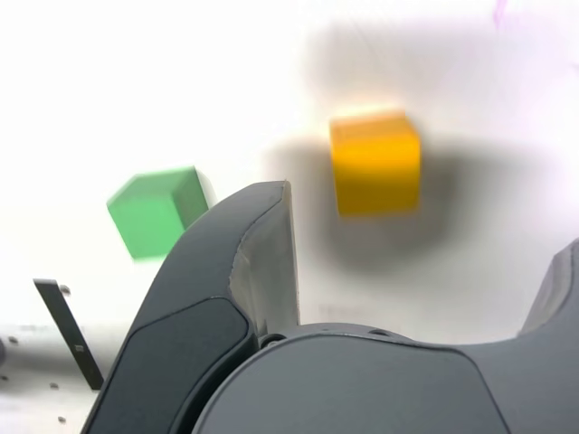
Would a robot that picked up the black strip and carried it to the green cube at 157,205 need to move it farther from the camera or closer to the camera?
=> closer
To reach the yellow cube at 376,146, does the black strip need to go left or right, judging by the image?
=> right
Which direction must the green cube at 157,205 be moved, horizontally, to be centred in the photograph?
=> right
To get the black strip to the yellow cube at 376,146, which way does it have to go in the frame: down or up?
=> up
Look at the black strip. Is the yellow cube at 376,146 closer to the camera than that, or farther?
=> closer
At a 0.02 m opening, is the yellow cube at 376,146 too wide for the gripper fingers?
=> yes
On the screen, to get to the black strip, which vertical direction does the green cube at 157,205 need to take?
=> down
